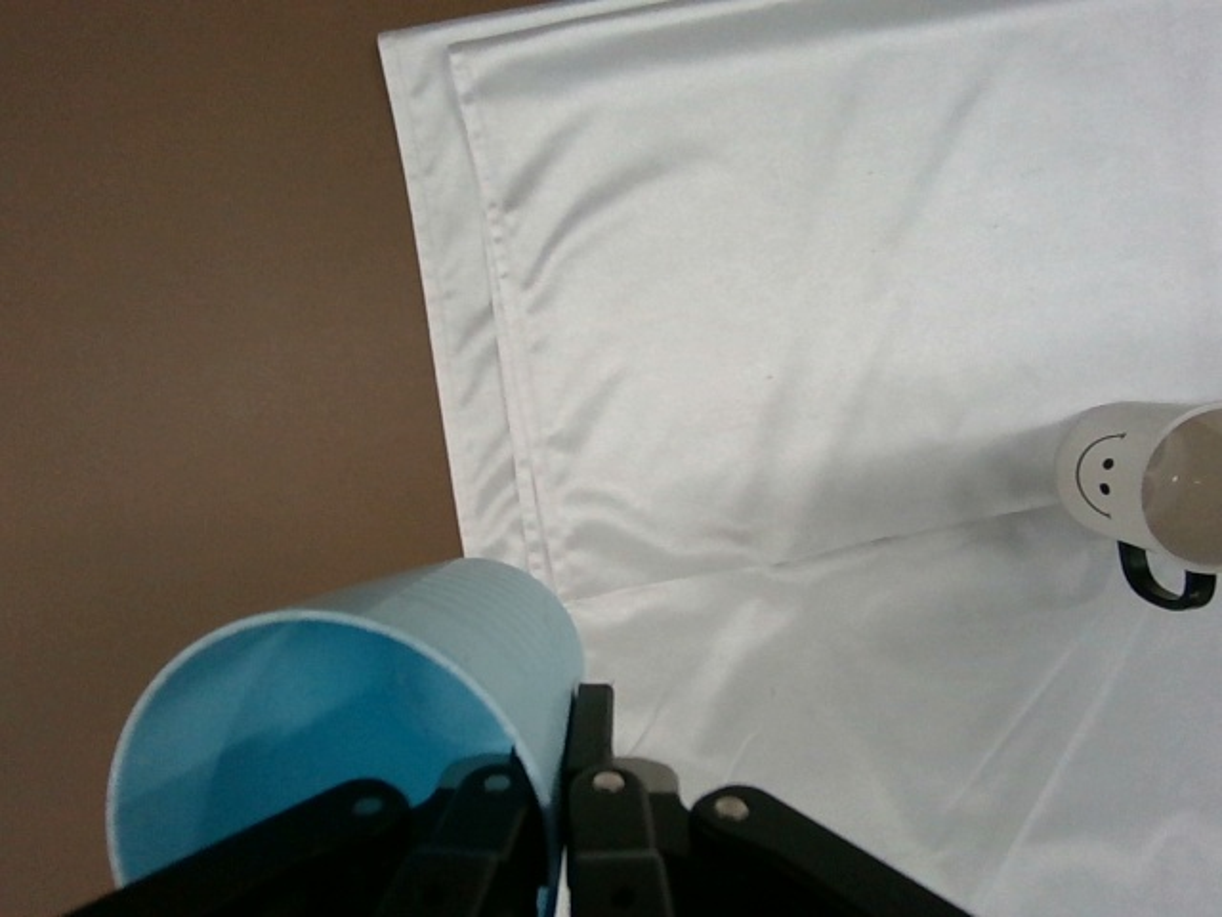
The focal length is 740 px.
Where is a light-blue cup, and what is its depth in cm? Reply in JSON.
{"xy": [392, 679], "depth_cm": 20.7}
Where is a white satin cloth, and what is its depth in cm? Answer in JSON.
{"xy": [787, 276], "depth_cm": 47.2}
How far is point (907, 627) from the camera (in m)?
0.500
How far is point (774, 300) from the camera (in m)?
0.474
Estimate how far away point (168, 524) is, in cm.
50.0
